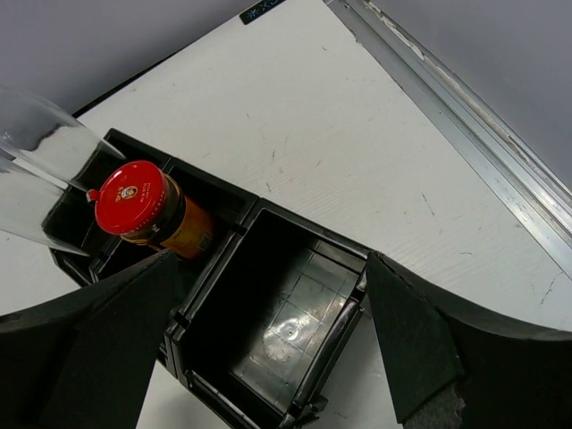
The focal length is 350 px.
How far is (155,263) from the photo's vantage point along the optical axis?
4.90 inches

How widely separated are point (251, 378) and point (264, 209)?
0.160 m

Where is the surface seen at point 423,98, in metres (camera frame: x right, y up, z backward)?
(0.155, 0.137, -0.394)

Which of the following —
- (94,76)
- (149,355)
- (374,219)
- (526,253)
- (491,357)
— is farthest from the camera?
(94,76)

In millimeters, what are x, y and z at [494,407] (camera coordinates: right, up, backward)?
(38, -35, -64)

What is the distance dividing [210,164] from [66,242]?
7.33 inches

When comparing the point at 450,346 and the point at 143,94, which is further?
the point at 143,94

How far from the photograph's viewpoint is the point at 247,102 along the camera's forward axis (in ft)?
1.552

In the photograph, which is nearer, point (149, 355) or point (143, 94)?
point (149, 355)

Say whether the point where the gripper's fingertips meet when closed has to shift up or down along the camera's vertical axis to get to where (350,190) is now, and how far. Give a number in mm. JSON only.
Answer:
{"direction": "up", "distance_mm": 47}

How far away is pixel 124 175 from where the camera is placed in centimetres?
29.0

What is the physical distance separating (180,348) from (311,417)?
4.55 inches

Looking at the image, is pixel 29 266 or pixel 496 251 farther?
pixel 29 266

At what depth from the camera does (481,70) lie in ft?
1.220

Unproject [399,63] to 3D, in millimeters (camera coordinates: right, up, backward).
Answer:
(141, 195, -434)

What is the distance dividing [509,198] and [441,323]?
29.6cm

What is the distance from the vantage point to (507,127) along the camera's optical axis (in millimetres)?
373

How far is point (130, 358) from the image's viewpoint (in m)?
0.105

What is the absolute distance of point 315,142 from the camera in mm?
408

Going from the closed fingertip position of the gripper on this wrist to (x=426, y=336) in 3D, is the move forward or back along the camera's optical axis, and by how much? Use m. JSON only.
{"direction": "back", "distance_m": 0.062}

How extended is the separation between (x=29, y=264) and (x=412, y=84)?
1.863 ft

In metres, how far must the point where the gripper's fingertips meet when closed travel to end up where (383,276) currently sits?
0.048

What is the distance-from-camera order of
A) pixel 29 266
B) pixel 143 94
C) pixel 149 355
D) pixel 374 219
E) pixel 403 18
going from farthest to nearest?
pixel 143 94, pixel 29 266, pixel 403 18, pixel 374 219, pixel 149 355

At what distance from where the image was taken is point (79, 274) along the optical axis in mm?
397

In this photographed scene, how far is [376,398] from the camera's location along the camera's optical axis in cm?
28.7

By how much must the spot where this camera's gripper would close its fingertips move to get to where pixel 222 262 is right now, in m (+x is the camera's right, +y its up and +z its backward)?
(-0.047, -0.019, -0.146)

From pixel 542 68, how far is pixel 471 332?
0.329m
